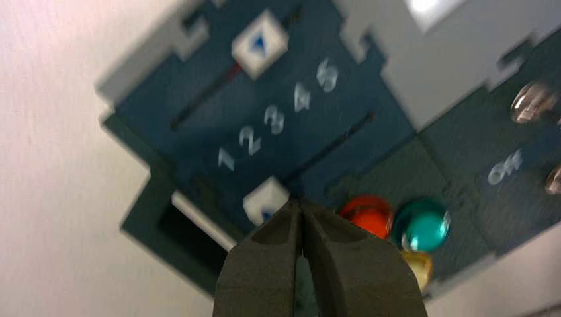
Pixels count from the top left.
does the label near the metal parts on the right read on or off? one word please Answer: off
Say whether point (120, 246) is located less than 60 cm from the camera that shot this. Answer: yes
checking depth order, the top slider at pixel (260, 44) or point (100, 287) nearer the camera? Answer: top slider at pixel (260, 44)
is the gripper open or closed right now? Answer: it looks closed
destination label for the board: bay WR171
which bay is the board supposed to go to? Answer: bay WR171
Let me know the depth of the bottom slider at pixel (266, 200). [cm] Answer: 14.6
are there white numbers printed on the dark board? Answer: yes, there's a row of white numbers printed on it.
